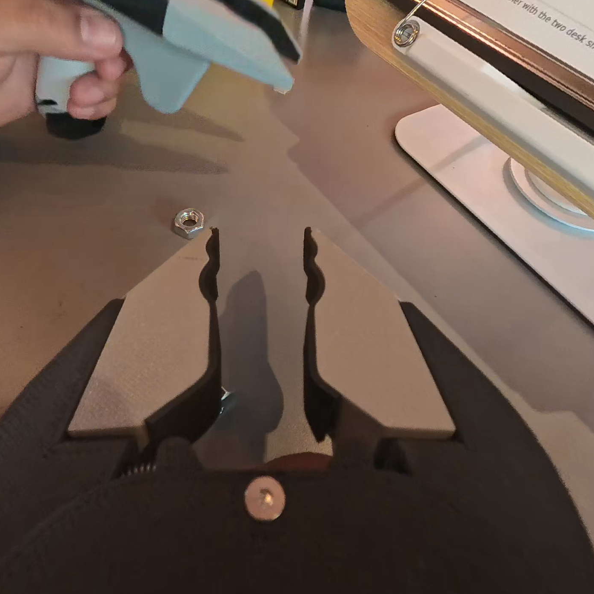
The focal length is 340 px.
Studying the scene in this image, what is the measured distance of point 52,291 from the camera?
16.7cm

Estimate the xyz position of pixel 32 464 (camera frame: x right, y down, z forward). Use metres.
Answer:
(-0.044, 0.027, 0.056)

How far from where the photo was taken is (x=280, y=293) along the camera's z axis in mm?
191

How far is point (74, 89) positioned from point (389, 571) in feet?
0.748

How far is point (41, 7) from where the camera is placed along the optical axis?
0.123 metres

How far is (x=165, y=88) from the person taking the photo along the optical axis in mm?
159

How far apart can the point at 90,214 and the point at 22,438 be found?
0.167 metres

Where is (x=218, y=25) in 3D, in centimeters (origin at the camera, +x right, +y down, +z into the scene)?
(-3.3, -11.6, 13.2)

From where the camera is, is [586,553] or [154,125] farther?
[154,125]

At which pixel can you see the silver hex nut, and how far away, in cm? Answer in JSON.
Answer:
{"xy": [189, 223], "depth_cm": 20.0}

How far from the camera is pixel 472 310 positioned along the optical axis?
210 mm

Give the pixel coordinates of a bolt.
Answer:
(224, 396)

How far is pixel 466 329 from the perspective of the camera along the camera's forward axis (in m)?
0.204

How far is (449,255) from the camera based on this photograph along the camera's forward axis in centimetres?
22.5

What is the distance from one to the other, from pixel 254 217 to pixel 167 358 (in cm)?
14.9

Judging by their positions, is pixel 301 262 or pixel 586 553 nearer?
pixel 586 553

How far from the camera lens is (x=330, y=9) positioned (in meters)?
0.347

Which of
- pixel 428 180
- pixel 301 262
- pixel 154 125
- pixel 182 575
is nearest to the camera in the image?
pixel 182 575

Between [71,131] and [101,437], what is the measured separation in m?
0.226
